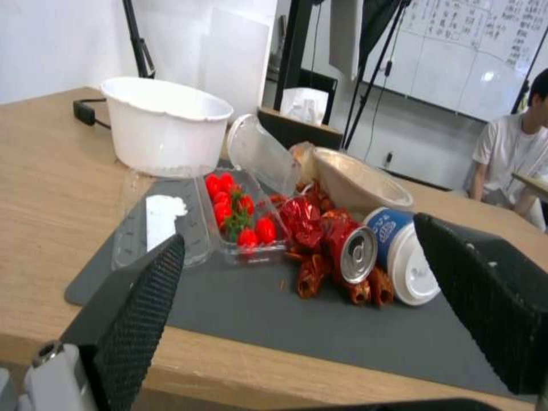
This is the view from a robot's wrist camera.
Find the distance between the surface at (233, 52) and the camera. Maybe 71.8 cm.
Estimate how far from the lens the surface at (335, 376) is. The surface at (335, 376) sits about 25.0 cm away.
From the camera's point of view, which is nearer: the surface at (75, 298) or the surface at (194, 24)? The surface at (75, 298) is closest.
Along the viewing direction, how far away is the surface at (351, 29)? Looks like 118.8 cm.
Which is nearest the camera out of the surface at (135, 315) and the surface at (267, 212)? I'd say the surface at (135, 315).
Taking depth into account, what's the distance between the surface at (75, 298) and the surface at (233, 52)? About 60.8 cm apart.
